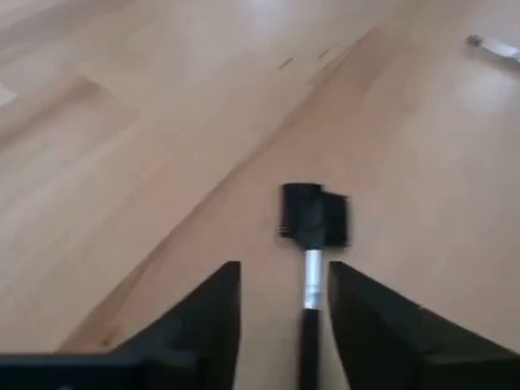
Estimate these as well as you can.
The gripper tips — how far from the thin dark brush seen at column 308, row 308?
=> 1.5 cm
